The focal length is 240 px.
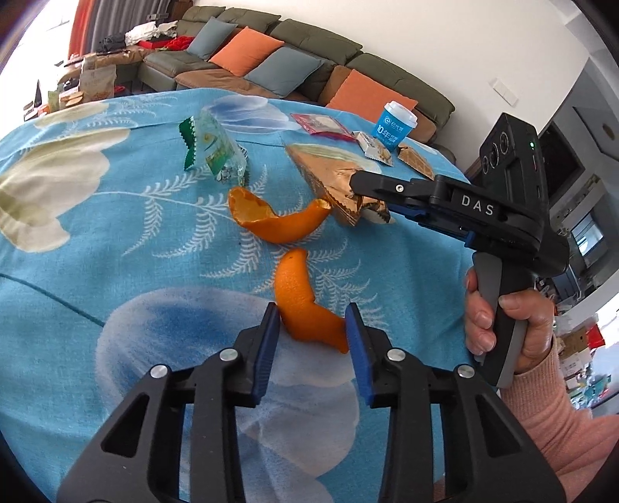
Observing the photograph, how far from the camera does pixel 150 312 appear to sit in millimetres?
97

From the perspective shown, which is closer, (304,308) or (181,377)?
(181,377)

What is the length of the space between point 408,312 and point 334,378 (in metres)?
0.081

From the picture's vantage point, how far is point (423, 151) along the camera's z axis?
1.464 ft

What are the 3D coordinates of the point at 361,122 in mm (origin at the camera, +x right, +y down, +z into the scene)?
(85, -220, 365)

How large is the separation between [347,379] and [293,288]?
0.061 meters

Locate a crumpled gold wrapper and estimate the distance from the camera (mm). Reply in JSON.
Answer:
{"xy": [329, 174], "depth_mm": 189}

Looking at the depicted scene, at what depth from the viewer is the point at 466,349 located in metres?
0.169

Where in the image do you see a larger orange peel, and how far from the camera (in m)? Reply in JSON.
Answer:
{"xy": [271, 221], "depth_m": 0.142}

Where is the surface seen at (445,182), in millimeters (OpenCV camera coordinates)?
(74, -38, 113)

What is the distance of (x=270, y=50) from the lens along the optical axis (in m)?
1.156

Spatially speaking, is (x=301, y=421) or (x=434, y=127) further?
(x=434, y=127)

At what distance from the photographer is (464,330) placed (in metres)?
0.182

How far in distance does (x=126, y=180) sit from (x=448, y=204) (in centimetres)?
21.1

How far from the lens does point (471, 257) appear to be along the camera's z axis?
262 mm

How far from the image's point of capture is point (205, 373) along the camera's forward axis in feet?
0.216

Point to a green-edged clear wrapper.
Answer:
(213,147)

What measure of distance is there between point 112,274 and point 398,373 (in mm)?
143

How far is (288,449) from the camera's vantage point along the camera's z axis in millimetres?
84

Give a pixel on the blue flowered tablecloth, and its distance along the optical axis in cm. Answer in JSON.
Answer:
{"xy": [116, 271], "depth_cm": 9.7}

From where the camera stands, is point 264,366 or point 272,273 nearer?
point 264,366
